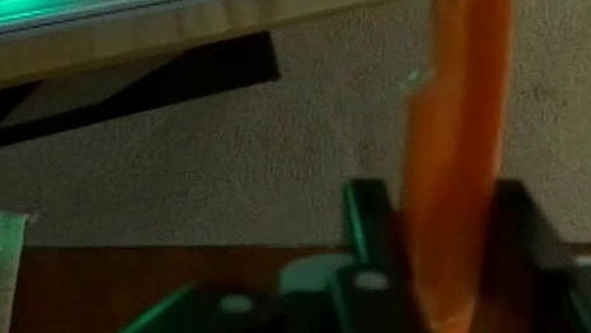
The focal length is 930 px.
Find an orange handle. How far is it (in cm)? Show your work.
Position in the image: (454, 107)
Edges: (408, 111), (502, 121)
Size in pixels = sqrt((502 - 408)^2 + (121 - 111)^2) = 95 px
Actual size ≈ 1.6 cm
Depth = focal length * actual size / size in pixels = 930 * 1.6 / 95 = 15.7 cm
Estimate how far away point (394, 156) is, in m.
1.31
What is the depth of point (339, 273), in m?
0.13
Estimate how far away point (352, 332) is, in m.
0.11
